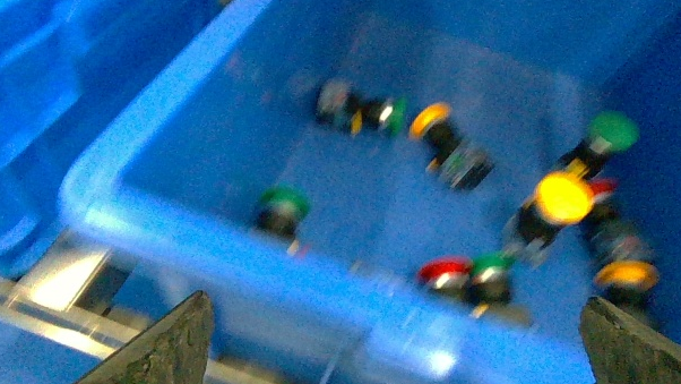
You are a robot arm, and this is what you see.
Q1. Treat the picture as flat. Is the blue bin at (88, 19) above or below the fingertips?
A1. In the picture, the blue bin at (88, 19) is above the fingertips.

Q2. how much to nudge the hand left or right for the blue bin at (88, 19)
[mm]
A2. 161 millimeters to the left, more or less.

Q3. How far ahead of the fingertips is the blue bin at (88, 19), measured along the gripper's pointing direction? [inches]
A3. Around 8.0 inches forward.

